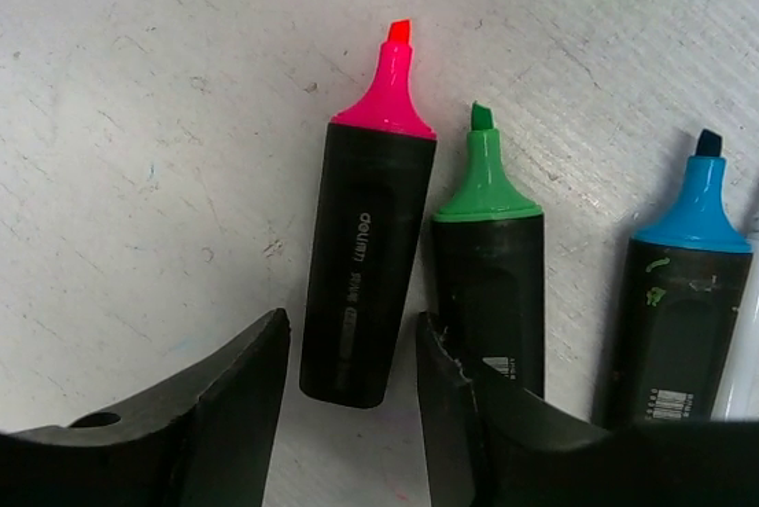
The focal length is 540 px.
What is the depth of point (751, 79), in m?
0.129
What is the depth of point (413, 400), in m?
0.154
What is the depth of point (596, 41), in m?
0.132
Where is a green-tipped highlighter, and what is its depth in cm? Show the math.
Position in the image: (487, 234)
Edges: (436, 251), (543, 249)
Size in the image = sqrt((543 - 436)**2 + (251 - 249)**2) = 107 px
Real size ~ 2.6 cm
Depth = focal length * real size / size in the image = 540 * 2.6 / 107 = 13.1 cm
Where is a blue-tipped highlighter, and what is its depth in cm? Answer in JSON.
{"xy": [689, 261], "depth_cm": 12.3}
